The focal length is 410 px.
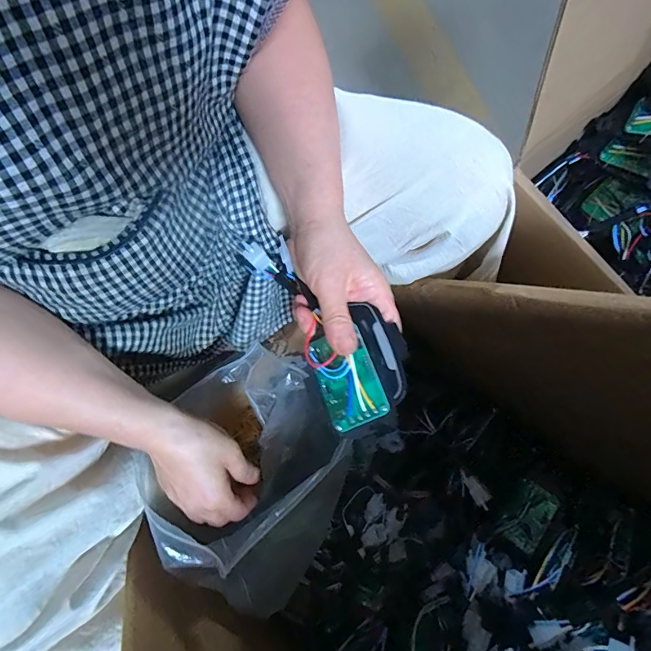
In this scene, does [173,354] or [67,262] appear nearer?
[67,262]

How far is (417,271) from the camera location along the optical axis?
437 millimetres

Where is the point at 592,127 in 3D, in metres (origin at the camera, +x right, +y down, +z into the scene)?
(0.321, -0.238, 0.489)

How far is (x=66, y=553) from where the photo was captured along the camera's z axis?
1.030 ft

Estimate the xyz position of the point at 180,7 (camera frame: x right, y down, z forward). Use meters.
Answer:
(-0.079, -0.174, 0.223)

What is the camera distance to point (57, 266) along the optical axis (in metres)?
0.304

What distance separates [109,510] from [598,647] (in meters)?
0.483

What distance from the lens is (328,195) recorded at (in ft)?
1.060

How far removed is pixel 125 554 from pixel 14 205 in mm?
339

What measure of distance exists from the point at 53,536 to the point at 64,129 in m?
0.284

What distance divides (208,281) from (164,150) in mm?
212

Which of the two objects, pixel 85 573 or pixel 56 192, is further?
pixel 85 573

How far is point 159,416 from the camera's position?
344 millimetres

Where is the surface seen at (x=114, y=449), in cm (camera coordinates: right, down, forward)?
(-20.1, 11.8, 38.6)

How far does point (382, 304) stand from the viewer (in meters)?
0.320

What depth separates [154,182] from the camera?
0.271 meters

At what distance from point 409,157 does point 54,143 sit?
25.9 centimetres

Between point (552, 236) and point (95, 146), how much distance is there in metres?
0.410

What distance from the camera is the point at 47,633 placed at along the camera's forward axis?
291 millimetres

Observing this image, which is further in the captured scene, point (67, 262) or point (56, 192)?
point (67, 262)

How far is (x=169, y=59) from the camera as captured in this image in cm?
23.4

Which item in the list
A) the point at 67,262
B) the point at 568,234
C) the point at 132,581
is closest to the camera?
the point at 67,262

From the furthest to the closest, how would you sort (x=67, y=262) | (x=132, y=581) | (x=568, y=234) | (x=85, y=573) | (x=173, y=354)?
1. (x=173, y=354)
2. (x=568, y=234)
3. (x=132, y=581)
4. (x=85, y=573)
5. (x=67, y=262)
